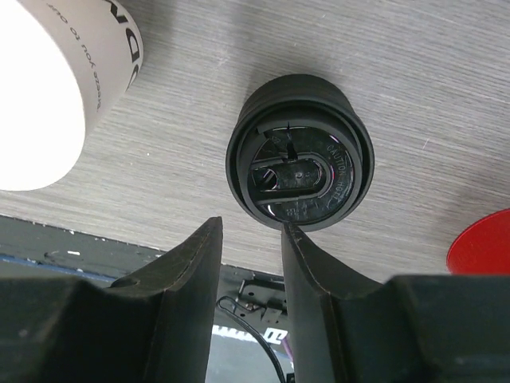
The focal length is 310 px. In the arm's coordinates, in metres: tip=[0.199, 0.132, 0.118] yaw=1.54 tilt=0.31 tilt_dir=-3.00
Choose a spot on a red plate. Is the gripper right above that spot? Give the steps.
Red plate: pixel (480, 250)
Where the gripper would land: (254, 188)
Error right in the image ≈ 0.192 m
Error up in the image ≈ -0.089 m
Image right, in the arm's axes = (cos(yaw), sin(yaw)) = (cos(1.54), sin(1.54)) = (0.031, 1.000)
Image up, in the arm's axes = (-sin(yaw), cos(yaw)) = (-1.000, 0.031)
Move = error right × image right + error up × image up = 0.192 × (0.031, 1.000) + (-0.089) × (-1.000, 0.031) = (0.095, 0.189) m
Target = tip + move = (0.199, 0.132) + (0.095, 0.189) = (0.294, 0.321) m
Length of the move = √(0.095² + 0.189²) = 0.212 m
Lined up (within 0.02 m)? 0.212 ≥ 0.02, so no
